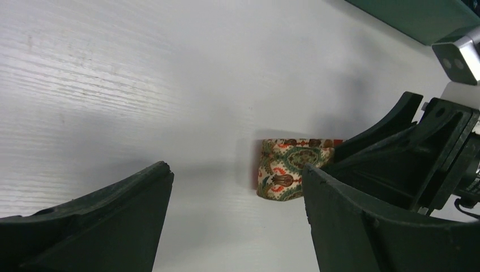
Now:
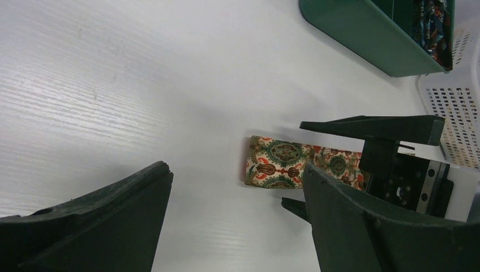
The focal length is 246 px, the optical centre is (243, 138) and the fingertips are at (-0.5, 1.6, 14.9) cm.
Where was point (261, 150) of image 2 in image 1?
[277, 159]
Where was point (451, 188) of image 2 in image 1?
out of view
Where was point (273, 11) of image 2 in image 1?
out of view
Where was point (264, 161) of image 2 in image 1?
[281, 172]
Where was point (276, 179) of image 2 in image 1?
[294, 190]
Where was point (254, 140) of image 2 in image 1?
[267, 146]
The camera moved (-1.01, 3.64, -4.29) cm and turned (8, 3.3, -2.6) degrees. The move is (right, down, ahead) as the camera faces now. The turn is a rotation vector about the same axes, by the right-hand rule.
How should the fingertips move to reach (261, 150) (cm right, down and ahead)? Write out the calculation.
Match in image 1: (277, 159)
Lens distortion: small
Without the rotation = (277, 159) rotated by (-8, -3.3, 2.6) degrees = (261, 195)
Shift in y = 195 - 150 = 45 px
Pixels from centre = 195 - 138 = 57 px
Depth = (focal length * move down - pixels from centre * move ahead) / shift = (246 * 3.64 - 57 * (-4.29)) / 45 = (895.44 - (-244.53)) / 45 = 1139.97 / 45 = 25.3 cm
Right of the camera = (x - centre x) * depth / focal length = (261 - 243) * 25.3 / 246 = 1.9 cm
Down from the camera = (y - centre y) * depth / focal length = (150 - 138) * 25.3 / 246 = 1.2 cm
From the fingertips = (right, down, depth) - fingertips = (1.9, 1.2, 25.3) - (-0.5, 1.6, 14.9) = (2.4, -0.4, 10.4) cm
Between the fingers? no
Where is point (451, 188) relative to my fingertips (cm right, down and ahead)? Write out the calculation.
Match in image 1: out of view, so can't triangulate
Estimated depth: about 18.8 cm
Right of the camera: about 16.2 cm
Down from the camera: about 3.8 cm
From the fingertips = (right, down, depth) - fingertips = (16.2, 3.8, 18.8) - (-0.5, 1.6, 14.9) = (16.7, 2.2, 3.9) cm
Between the fingers? no
